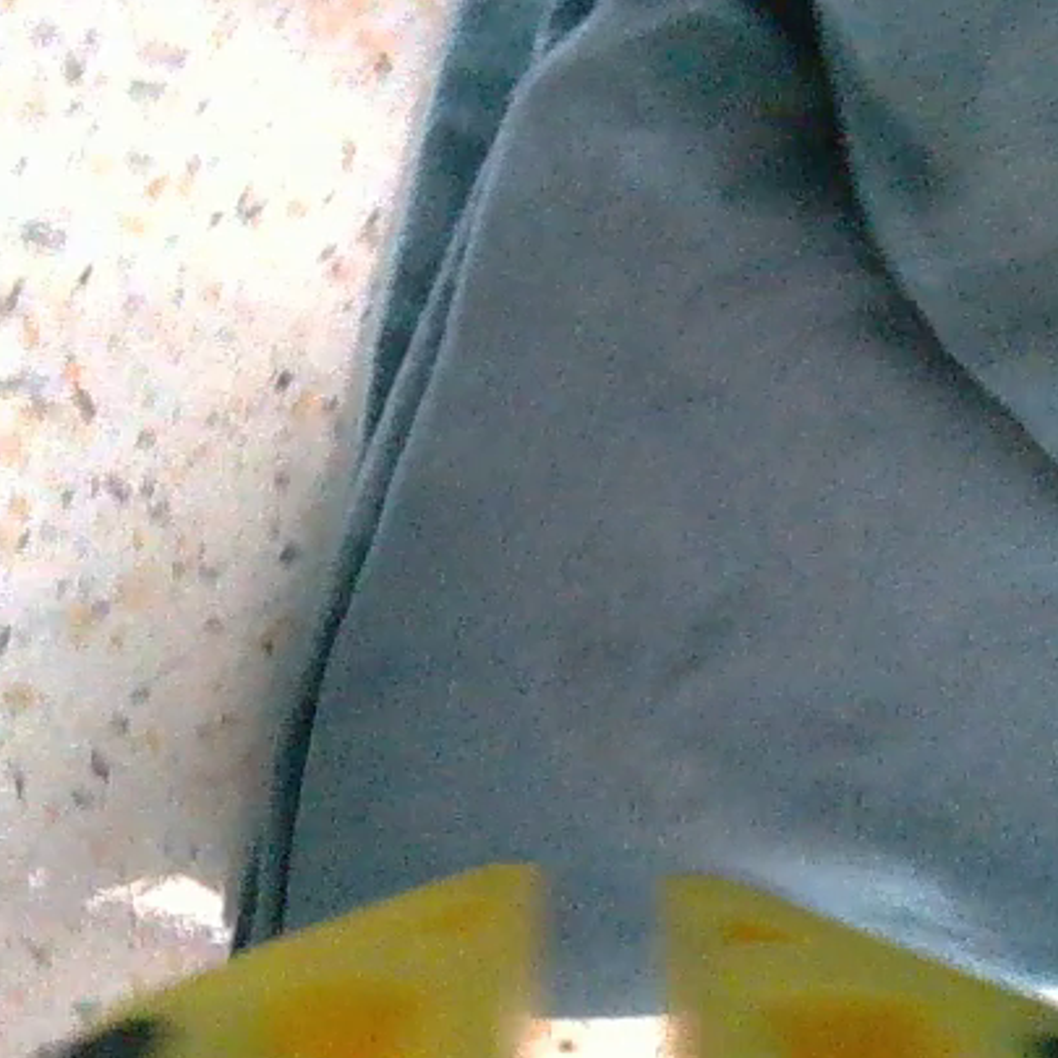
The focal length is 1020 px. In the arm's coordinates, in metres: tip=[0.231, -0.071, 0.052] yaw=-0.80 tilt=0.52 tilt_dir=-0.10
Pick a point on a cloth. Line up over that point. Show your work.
Cloth: pixel (717, 523)
Spot straight below the gripper: (470, 776)
Offset right in the picture ~ 0.035 m
Offset up in the picture ~ 0.030 m
Picture right, in the arm's axes = (cos(yaw), sin(yaw)) = (cos(-0.80), sin(-0.80)) = (0.697, -0.717)
Picture up, in the arm's axes = (-sin(yaw), cos(yaw)) = (0.717, 0.697)
Move = offset right * picture right + offset up * picture up = 0.035 * (0.697, -0.717) + 0.030 * (0.717, 0.697) = (0.046, -0.004) m
Target = tip + move = (0.231, -0.071) + (0.046, -0.004) = (0.277, -0.075) m
Distance to move = sqrt(0.046**2 + (-0.004)**2) = 0.046 m
Lined up before the move (within 0.02 m)? 0.046 >= 0.02, so no
